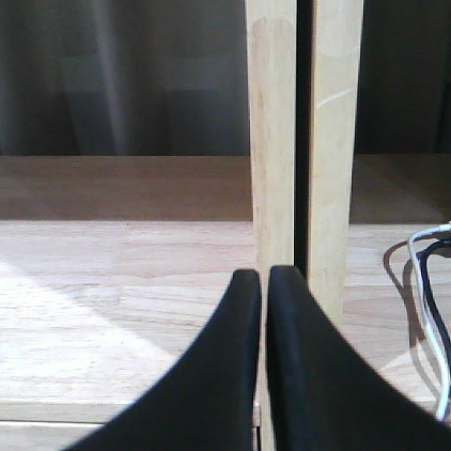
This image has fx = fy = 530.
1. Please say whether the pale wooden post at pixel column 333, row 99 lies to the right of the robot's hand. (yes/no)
yes
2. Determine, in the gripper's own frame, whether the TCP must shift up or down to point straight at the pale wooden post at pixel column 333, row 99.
up
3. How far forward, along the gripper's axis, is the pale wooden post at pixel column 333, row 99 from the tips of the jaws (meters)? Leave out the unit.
0.101
